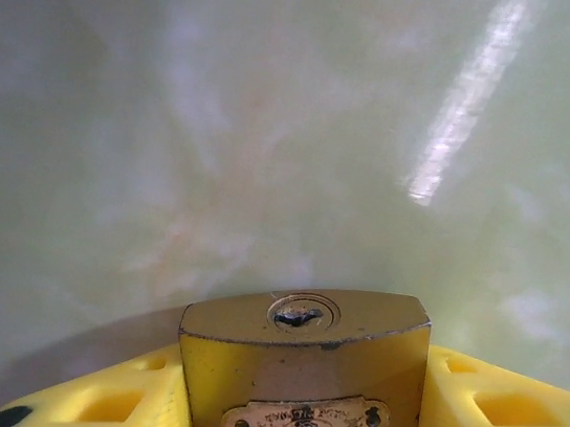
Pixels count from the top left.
Input: Point (494, 160) is how far from the camera (mm)?
Output: About 82 millimeters
Input: please estimate depth for the brass padlock @ (304, 380)
Give it in mm.
Output: About 72 millimeters
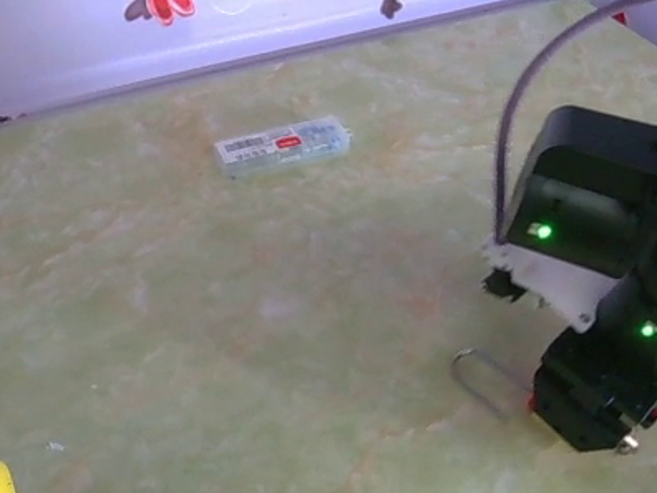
Input: Point (397, 158) is how far from the camera (mm)?
Output: About 630 millimeters
Input: please estimate depth for the red-and-white strip @ (284, 145)
Give it in mm.
Output: About 605 millimeters
